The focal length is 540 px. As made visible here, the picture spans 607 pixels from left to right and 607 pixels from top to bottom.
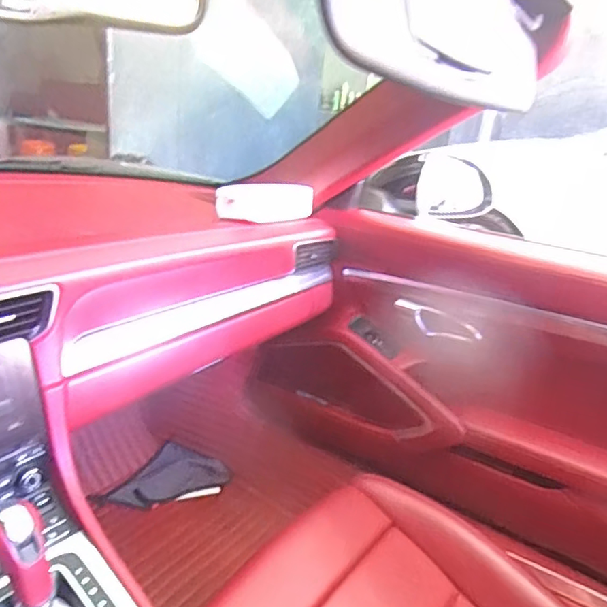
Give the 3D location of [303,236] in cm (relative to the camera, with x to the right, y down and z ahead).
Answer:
(0.1, -11.2, 90.7)

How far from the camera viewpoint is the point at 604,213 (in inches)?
88.22

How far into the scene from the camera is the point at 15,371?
1.869 ft

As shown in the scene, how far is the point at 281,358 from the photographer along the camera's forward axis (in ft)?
3.703

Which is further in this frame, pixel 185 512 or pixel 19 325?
pixel 185 512

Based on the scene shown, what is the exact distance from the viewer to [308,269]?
99.0 cm

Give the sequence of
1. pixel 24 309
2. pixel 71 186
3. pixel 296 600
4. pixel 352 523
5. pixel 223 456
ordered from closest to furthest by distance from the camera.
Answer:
pixel 24 309, pixel 296 600, pixel 352 523, pixel 71 186, pixel 223 456

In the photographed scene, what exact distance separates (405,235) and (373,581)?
0.592m

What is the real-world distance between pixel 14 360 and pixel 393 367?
625 millimetres

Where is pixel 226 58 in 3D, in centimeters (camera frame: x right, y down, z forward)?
(-14.1, -44.6, 98.7)

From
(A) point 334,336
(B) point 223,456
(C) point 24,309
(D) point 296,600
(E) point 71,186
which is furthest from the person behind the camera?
(B) point 223,456

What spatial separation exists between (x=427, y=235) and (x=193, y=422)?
0.651 meters

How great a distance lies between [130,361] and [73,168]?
0.464 metres

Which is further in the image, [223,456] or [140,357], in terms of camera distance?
[223,456]

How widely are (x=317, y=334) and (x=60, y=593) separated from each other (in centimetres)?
64.6

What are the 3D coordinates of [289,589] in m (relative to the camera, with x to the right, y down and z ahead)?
(-0.018, 0.372, 0.703)

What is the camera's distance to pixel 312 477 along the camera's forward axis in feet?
3.747

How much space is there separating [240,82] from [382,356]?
1.866ft

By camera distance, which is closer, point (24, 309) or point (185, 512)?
point (24, 309)

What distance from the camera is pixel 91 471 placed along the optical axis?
1.125 metres

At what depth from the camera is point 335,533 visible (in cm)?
78.5

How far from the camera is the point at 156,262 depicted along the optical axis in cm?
67.0

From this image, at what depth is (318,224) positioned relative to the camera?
3.137ft
